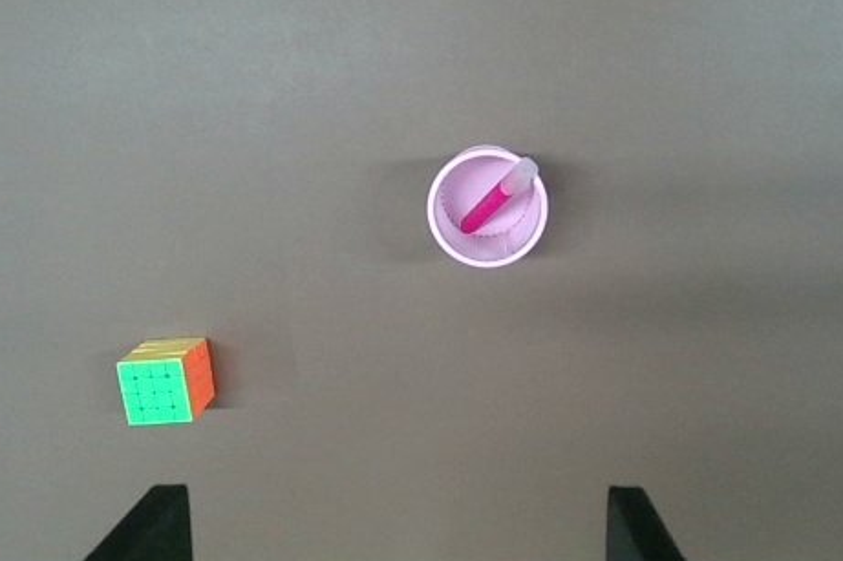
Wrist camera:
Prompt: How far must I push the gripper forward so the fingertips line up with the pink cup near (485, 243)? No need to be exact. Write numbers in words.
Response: forty-five centimetres

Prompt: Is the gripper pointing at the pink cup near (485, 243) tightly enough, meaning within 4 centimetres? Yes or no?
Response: no

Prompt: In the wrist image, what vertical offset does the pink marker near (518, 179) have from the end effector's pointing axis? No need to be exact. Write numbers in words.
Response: up: nine centimetres

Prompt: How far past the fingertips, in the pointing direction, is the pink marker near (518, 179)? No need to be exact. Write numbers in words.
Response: thirty-seven centimetres

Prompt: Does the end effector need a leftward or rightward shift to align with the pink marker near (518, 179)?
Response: right

